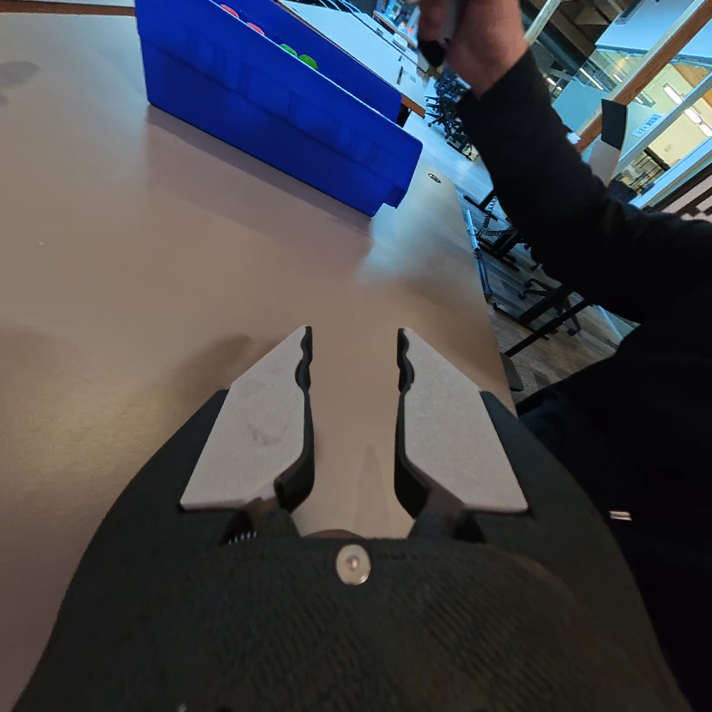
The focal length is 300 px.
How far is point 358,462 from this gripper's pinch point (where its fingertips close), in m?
0.089

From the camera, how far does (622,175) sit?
440.2cm

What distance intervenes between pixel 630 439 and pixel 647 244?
243 millimetres

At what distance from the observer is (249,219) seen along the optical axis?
274 mm

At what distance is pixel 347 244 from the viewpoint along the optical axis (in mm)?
331

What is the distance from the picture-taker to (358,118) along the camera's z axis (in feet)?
0.994

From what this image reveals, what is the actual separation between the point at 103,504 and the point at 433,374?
14.3 centimetres

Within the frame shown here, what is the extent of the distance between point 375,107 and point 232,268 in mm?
408

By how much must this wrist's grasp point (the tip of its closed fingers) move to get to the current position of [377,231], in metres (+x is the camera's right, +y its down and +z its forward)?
(0.028, -0.147, 0.234)

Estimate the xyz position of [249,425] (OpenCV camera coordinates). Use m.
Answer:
(-0.029, 0.019, 0.081)

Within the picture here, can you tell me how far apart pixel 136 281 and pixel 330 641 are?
215mm

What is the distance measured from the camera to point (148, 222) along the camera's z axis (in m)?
0.217

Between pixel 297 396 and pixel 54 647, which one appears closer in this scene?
pixel 54 647

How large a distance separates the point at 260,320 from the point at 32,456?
0.428 feet

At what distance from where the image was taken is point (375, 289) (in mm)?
307

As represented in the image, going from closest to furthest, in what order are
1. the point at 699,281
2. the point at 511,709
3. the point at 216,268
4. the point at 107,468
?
1. the point at 511,709
2. the point at 107,468
3. the point at 216,268
4. the point at 699,281

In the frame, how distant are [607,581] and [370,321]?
0.771ft

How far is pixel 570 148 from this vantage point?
1.212 feet

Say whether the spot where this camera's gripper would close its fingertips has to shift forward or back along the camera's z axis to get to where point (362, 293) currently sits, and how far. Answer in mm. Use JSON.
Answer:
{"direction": "forward", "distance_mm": 140}

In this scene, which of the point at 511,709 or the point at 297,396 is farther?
the point at 297,396

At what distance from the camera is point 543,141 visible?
355 mm

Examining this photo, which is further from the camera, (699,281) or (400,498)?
(699,281)

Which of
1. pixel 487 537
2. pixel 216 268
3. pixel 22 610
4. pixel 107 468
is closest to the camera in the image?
pixel 487 537

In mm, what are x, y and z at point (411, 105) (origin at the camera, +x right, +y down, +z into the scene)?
(262, -1194, 1424)

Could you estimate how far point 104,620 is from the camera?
4.7 centimetres

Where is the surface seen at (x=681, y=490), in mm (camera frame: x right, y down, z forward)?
(304, 126, 279)

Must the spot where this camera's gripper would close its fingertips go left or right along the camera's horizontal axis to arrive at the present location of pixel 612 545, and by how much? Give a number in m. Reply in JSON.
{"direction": "right", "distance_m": 0.048}
